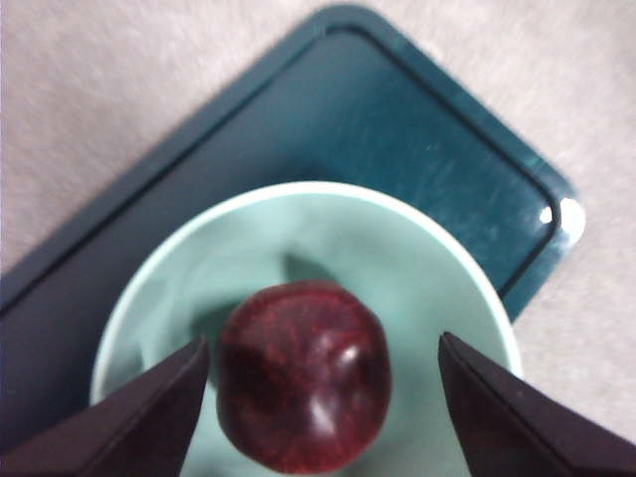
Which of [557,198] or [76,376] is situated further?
[557,198]

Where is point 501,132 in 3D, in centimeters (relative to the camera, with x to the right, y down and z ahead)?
(8.4, -5.1, 21.7)

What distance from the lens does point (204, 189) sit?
7.79 inches

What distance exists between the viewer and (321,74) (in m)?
0.218

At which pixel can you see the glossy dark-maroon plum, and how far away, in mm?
(303, 374), 129 mm

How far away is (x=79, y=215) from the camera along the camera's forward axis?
188 millimetres

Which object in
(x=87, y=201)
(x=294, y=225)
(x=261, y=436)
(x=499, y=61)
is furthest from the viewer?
(x=499, y=61)

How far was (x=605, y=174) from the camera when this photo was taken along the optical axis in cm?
22.6

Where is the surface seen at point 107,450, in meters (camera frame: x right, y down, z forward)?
(-0.036, 0.035, 0.076)

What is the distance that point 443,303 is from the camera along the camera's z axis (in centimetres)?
15.8

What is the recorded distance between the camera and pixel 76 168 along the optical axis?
0.196 meters

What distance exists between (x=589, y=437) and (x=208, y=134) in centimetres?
18.1

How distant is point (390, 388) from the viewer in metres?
0.148

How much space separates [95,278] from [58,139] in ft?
0.216

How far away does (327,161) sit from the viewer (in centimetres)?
20.7

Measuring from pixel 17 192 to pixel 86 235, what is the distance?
3.7 cm

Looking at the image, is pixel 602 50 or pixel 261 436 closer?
pixel 261 436

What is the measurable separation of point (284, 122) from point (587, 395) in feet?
0.597
